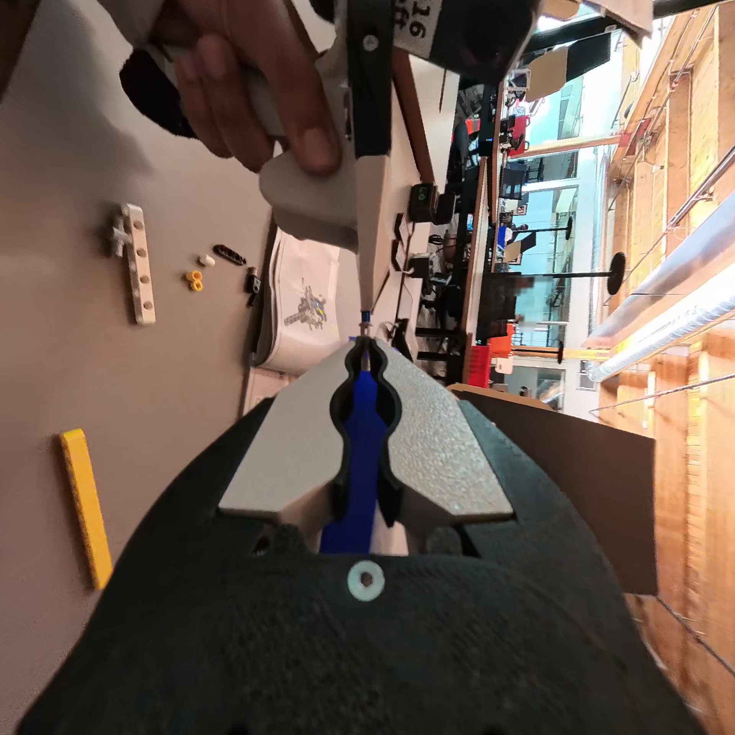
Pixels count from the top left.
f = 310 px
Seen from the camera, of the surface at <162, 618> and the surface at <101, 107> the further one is the surface at <101, 107>.
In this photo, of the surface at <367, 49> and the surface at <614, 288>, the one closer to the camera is the surface at <367, 49>.
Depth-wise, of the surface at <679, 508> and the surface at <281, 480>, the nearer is the surface at <281, 480>.
